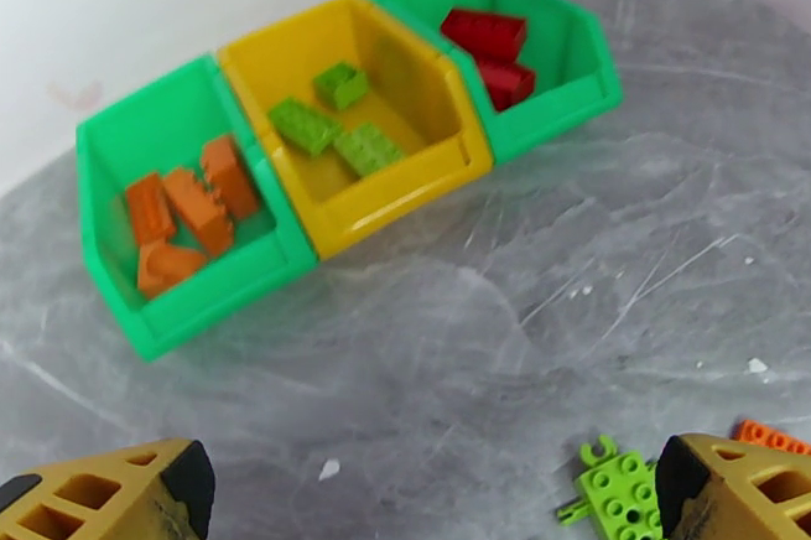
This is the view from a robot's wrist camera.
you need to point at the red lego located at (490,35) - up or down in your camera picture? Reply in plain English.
Go up to aim at the red lego located at (490,35).
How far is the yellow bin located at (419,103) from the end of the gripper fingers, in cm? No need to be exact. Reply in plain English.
roughly 29 centimeters
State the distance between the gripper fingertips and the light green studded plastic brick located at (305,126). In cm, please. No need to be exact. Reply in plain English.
The light green studded plastic brick located at (305,126) is 32 centimeters away.
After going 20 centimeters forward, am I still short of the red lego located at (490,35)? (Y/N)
Y
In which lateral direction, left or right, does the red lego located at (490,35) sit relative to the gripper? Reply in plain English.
Going by the photo, right.
